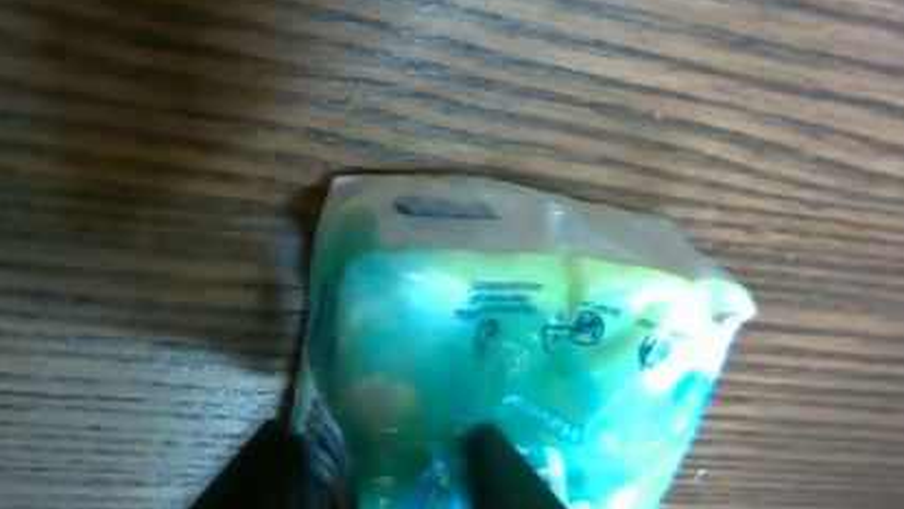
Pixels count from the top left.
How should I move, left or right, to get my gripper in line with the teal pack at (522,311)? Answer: That's right.
